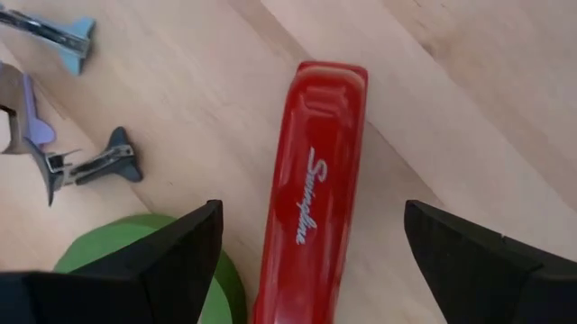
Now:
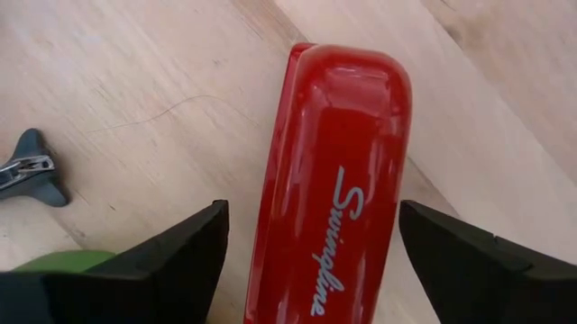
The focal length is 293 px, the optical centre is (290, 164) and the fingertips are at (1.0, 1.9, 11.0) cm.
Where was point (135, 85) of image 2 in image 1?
[189, 96]
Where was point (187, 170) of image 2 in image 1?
[224, 155]
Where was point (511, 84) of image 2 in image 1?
[477, 87]
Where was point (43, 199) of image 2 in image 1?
[126, 176]
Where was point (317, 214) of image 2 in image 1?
[298, 178]
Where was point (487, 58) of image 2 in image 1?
[456, 67]
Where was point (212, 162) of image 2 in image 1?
[241, 149]
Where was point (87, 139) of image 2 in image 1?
[156, 133]
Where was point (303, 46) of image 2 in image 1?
[306, 64]
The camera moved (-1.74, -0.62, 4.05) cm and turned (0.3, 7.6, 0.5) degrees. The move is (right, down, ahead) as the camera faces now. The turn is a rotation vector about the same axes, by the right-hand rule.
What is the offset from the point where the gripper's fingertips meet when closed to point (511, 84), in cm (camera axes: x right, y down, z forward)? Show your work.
In image 1: (477, 87)
Lens distortion: small
Without the rotation = (477, 87) rotated by (-0.3, -7.6, -0.5) degrees = (425, 93)
Parallax in x = 425 − 511 = -86 px
Pixels from centre = 425 − 290 = 135 px
Depth = (focal length × move right − pixels from centre × move ahead) / parallax = (293 × (-1.74) − 135 × 4.05) / (-86) = (-509.82 − 546.75) / (-86) = -1056.57 / (-86) = 12.3 cm
Right of the camera = (x − centre x) × depth / focal length = (511 − 290) × 12.3 / 293 = 9.3 cm
Down from the camera = (y − centre y) × depth / focal length = (84 − 164) × 12.3 / 293 = -3.4 cm
From the fingertips = (right, down, depth) − fingertips = (9.3, -3.4, 12.3) − (1.0, 1.9, 11.0) = (8.3, -5.3, 1.3) cm
If I closed now, would that point be between the fingertips? no
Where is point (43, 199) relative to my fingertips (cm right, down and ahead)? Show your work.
In image 1: (126, 176)
Lens distortion: small
Without the rotation = (126, 176) rotated by (-0.3, -7.6, -0.5) degrees = (71, 180)
Parallax in x = 71 − 43 = 28 px
Pixels from centre = 71 − 290 = -219 px
Depth = (focal length × move right − pixels from centre × move ahead) / parallax = (293 × (-1.74) − (-219) × 4.05) / 28 = (-509.82 − (-886.95)) / 28 = 377.13 / 28 = 13.5 cm
Right of the camera ≈ -11.6 cm
Down from the camera ≈ 1.6 cm
From the fingertips = (right, down, depth) − fingertips = (-11.6, 1.6, 13.5) − (1.0, 1.9, 11.0) = (-12.6, -0.3, 2.5) cm
If I closed now, would that point be between the fingertips? no
